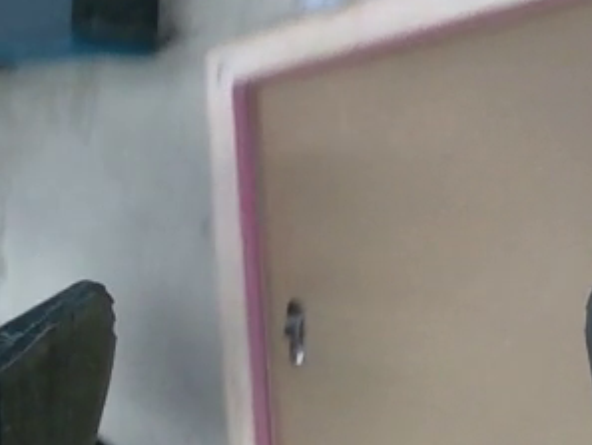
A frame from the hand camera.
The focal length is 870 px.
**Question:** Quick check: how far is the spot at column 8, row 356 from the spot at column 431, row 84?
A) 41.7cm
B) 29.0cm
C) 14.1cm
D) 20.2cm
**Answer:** D

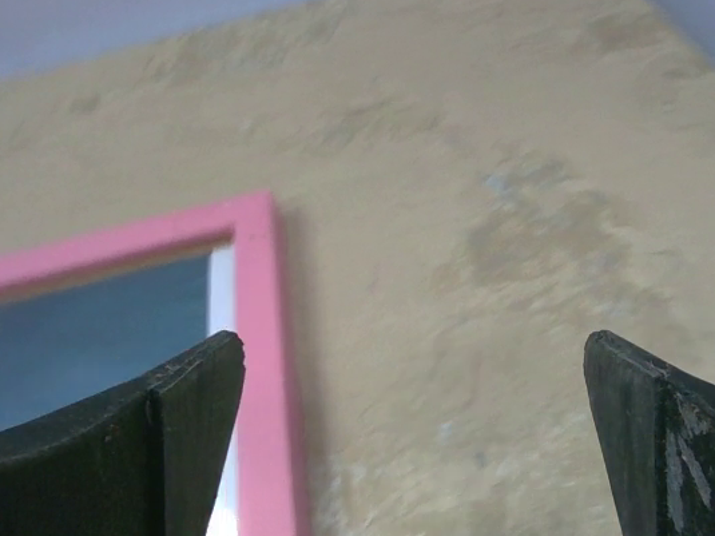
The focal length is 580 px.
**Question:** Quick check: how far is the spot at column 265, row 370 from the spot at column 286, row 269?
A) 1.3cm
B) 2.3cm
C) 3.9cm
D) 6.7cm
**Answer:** D

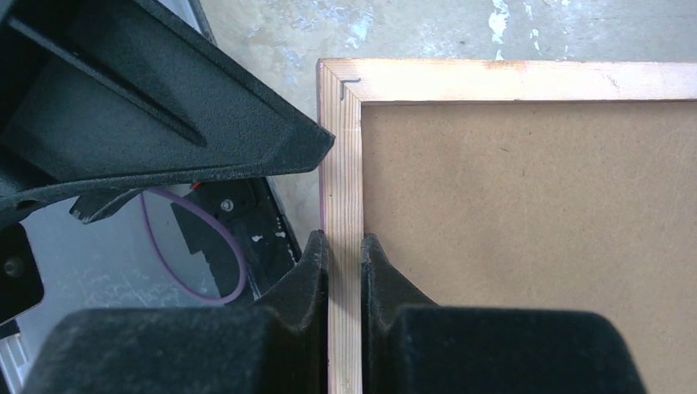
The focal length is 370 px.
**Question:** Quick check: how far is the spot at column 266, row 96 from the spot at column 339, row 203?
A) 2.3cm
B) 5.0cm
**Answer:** B

